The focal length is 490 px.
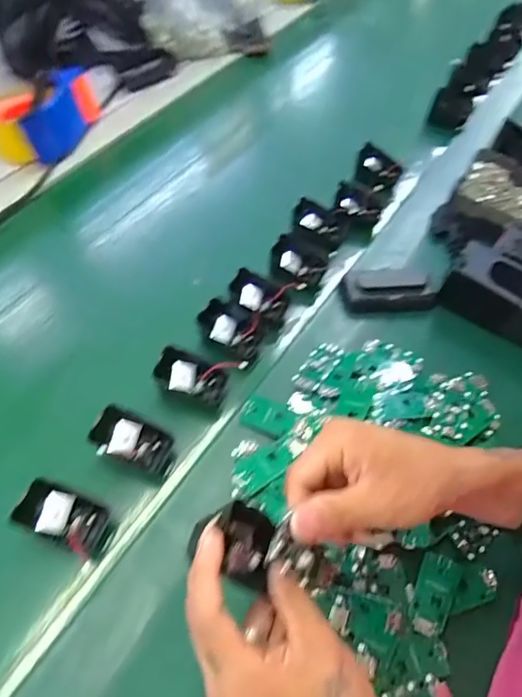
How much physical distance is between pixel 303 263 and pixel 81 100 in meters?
0.412

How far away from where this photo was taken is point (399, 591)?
1.268 feet

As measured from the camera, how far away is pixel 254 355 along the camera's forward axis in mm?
515

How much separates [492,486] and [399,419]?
163 mm

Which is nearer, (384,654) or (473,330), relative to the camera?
(384,654)

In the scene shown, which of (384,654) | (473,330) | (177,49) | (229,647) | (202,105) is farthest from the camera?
(202,105)

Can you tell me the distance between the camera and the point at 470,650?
1.386 feet

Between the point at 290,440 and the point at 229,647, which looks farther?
the point at 290,440

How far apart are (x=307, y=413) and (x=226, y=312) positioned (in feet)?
0.464

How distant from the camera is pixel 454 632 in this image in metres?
0.430

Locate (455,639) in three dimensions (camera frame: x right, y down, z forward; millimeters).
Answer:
(182, 272, 429)

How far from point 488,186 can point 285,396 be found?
43.7 centimetres

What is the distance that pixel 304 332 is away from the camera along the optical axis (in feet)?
1.774

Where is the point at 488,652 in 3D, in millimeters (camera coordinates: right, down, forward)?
(207, 277, 418)

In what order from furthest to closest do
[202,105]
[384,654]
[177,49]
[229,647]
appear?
[202,105]
[177,49]
[384,654]
[229,647]

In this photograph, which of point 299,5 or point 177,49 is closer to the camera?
point 177,49

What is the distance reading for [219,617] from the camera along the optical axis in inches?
9.23

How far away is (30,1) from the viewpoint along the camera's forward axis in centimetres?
83.2

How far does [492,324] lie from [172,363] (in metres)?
0.360

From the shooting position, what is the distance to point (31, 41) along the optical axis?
86.1 centimetres

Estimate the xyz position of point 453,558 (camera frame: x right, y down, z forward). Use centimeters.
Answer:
(16.3, 17.8, 39.5)

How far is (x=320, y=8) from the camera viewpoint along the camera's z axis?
3.627ft

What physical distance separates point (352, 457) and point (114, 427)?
0.244 m
